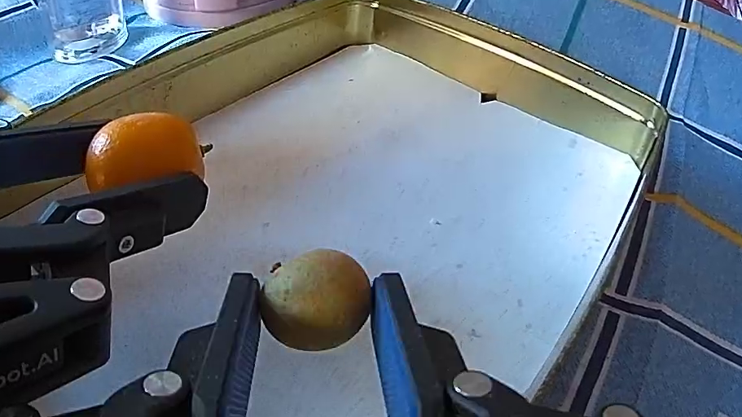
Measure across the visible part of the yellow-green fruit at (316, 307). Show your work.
Actual size ≈ 2.4 cm
Endpoints: (316, 249), (316, 352)
Size in pixels = 352 - 249 = 103 px
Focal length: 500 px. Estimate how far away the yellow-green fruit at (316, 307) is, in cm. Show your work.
Depth = focal length × actual size / size in pixels = 500 × 2.4 / 103 = 11.7 cm
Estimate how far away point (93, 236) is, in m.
0.104
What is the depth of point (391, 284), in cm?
11.0
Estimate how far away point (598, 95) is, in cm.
21.6
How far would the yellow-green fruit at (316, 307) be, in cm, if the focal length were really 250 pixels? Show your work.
Depth = focal length × actual size / size in pixels = 250 × 2.4 / 103 = 5.8 cm
